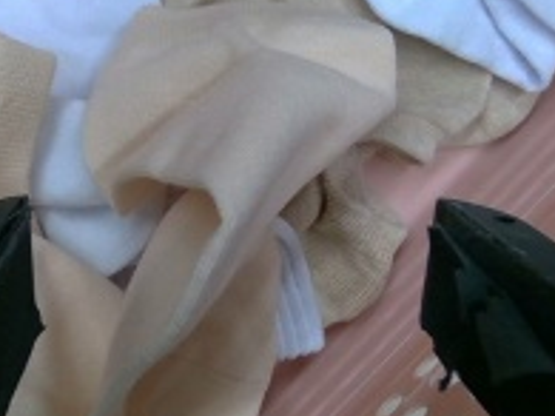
1. How much farther off is the surface at [553, 178] than the surface at [118, 98], in centimeters?
Around 5.3 cm.
2. How much farther off is the surface at [382, 292] than the surface at [55, 98], in centimeters?
Around 3.1 cm.
3. Is the surface at [98, 360] more remote from the camera than the surface at [360, 209]?
Nope.
4. The surface at [55, 98] to the surface at [553, 178], how far, in centimeters?
Around 15.6 cm.
5. The surface at [52, 186] — depth, in centimeters?
Around 16.5 cm.
6. Taking depth into account, what's the distance between the surface at [98, 360] and the surface at [52, 186], in centimeters?
Around 5.0 cm.
